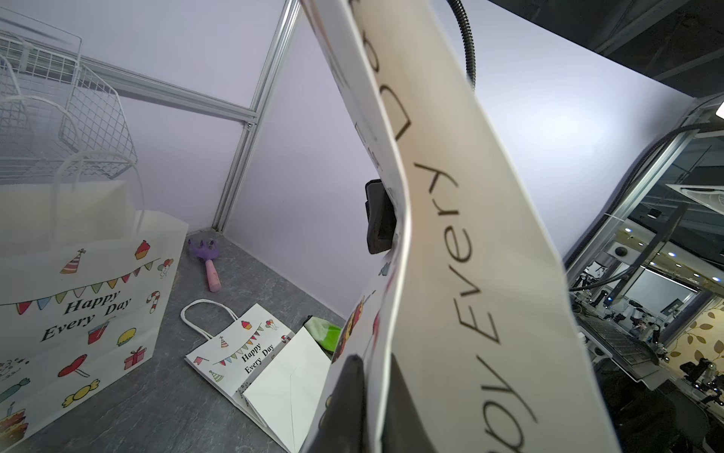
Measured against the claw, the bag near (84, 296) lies left.
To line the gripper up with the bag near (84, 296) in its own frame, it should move 0.336m to the left and 0.122m down.
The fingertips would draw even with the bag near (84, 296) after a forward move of 0.171m.
